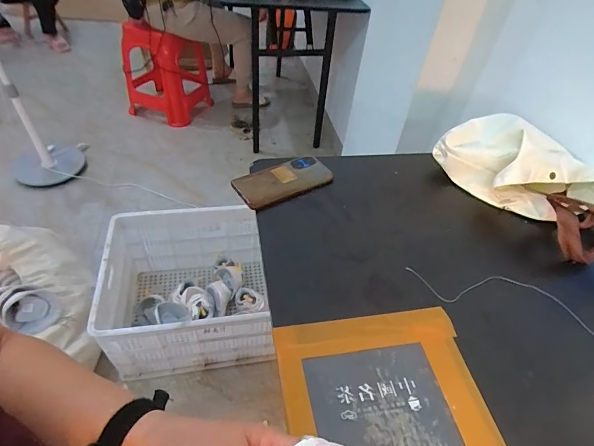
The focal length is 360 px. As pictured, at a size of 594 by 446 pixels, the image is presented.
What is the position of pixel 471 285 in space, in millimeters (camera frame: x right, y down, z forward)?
(240, 87, 495)

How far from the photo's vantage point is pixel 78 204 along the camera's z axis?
1545mm

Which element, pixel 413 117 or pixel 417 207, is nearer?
pixel 417 207

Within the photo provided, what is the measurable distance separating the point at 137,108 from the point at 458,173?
1.982m

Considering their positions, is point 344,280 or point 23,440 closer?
point 23,440

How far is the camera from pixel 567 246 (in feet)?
1.756

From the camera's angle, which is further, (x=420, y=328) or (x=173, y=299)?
(x=173, y=299)

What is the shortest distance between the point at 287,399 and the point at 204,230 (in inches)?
35.85

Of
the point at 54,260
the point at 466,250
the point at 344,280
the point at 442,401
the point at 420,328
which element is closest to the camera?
the point at 442,401

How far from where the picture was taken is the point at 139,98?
6.583 feet

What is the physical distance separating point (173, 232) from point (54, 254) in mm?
344

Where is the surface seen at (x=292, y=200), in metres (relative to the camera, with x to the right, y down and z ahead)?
(-0.007, -0.036, 0.588)

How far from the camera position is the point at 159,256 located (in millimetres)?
1295

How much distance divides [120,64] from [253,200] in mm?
1963

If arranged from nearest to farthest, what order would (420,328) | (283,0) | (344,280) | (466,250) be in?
(420,328)
(344,280)
(466,250)
(283,0)

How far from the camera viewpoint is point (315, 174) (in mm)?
631

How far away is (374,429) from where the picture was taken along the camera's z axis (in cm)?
35.3

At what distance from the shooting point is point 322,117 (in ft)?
6.712

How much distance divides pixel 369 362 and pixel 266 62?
2.158 meters

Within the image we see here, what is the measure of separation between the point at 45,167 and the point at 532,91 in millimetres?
1925

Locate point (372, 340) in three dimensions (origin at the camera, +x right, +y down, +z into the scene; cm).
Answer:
(8.8, 13.8, 42.3)

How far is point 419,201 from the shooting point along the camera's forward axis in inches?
24.20

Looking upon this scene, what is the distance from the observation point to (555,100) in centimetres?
77.6
